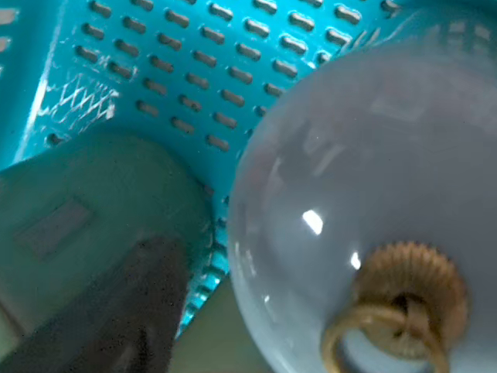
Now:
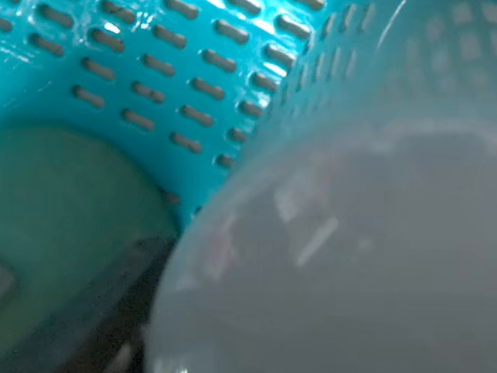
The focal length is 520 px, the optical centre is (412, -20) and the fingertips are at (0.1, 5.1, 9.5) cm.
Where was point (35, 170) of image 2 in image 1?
[108, 155]
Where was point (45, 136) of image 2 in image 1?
[115, 137]
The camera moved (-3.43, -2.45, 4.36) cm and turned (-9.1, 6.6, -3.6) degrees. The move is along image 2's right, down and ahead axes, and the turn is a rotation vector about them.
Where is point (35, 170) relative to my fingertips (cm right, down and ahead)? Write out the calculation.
Match in image 1: (108, 155)
Lens distortion: small
Without the rotation = (108, 155) rotated by (9.1, -6.6, 3.6) degrees = (27, 55)
Disparity in y = 55 - 170 = -115 px
Pixels from centre = 55 - (-20) = 75 px
Depth = (focal length * move down - pixels from centre * move ahead) / disparity = (520 * (-2.45) - 75 * 4.36) / (-115) = (-1274 - 327) / (-115) = -1601 / (-115) = 13.9 cm
Right of the camera ~ -10.1 cm
Down from the camera ~ 4.8 cm
From the fingertips = (right, down, depth) - fingertips = (-10.1, 4.8, 13.9) - (0.1, 5.1, 9.5) = (-10.2, -0.3, 4.4) cm
Between the fingers? no
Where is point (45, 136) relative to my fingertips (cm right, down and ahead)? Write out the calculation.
Match in image 1: (115, 137)
Lens distortion: small
Without the rotation = (115, 137) rotated by (9.1, -6.6, 3.6) degrees = (34, 37)
Disparity in y = 37 - 136 = -99 px
Pixels from centre = 37 - (-20) = 57 px
Depth = (focal length * move down - pixels from centre * move ahead) / disparity = (520 * (-2.45) - 57 * 4.36) / (-99) = (-1274 - 248.52) / (-99) = -1522.52 / (-99) = 15.4 cm
Right of the camera ~ -10.9 cm
Down from the camera ~ 4.3 cm
From the fingertips = (right, down, depth) - fingertips = (-10.9, 4.3, 15.4) - (0.1, 5.1, 9.5) = (-11.0, -0.8, 5.9) cm
Between the fingers? no
